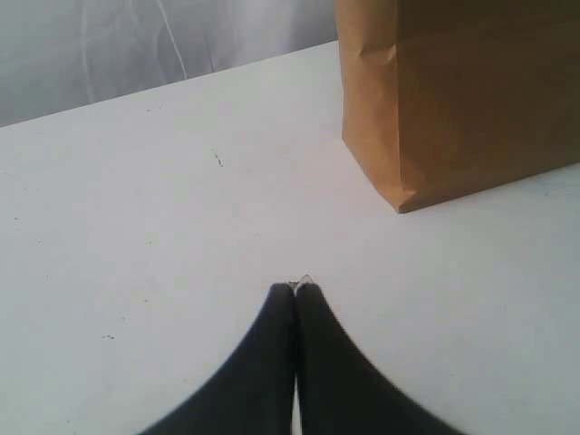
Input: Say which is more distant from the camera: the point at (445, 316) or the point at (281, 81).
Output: point at (281, 81)
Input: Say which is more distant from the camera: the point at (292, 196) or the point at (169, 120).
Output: point at (169, 120)
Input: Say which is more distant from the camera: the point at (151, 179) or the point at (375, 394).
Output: point at (151, 179)
